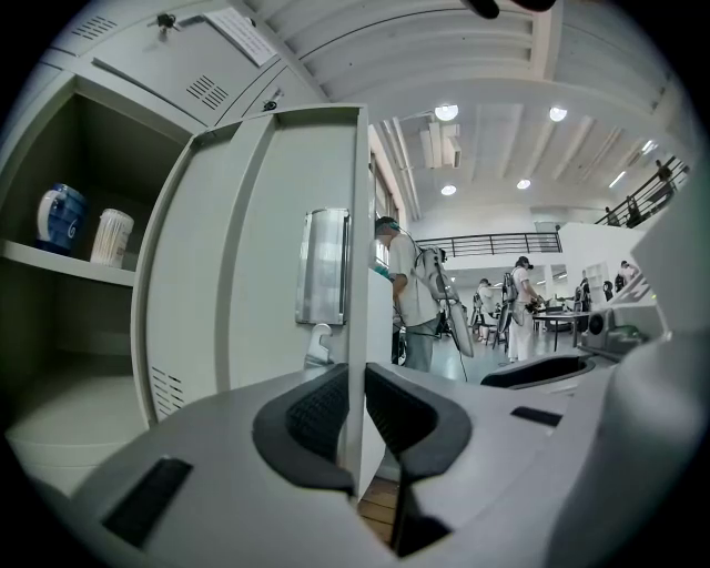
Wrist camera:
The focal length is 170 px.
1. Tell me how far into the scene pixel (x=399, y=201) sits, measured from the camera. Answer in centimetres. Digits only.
449.1
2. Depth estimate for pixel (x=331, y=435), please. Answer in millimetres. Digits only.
77
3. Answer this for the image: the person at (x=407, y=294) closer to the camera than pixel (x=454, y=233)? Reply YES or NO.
YES
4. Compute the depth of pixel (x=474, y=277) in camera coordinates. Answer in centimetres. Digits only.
425.1
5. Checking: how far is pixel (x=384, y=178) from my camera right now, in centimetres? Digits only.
378.9
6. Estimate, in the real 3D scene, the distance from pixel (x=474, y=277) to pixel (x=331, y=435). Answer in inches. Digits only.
214.0
